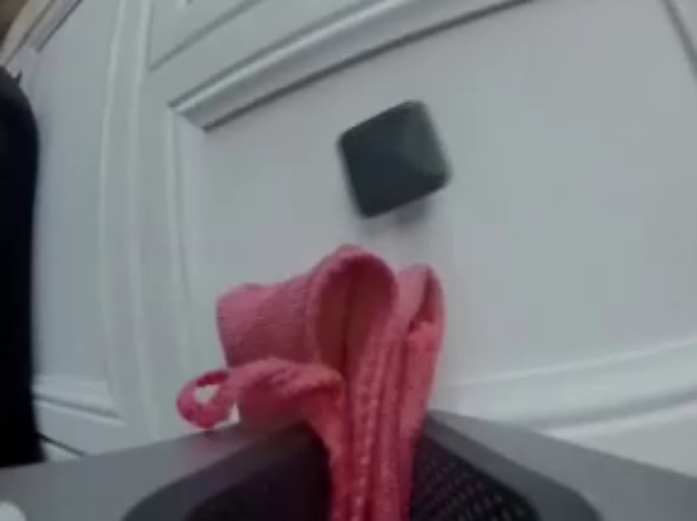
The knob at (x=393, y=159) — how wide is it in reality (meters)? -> 0.030 m
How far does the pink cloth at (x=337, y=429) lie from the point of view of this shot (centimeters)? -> 8.7 cm
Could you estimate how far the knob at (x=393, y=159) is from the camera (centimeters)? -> 10.6 cm
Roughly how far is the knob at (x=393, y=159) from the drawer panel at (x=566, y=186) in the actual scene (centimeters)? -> 5.2 cm
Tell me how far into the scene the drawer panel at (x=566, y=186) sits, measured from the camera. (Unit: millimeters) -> 102 mm
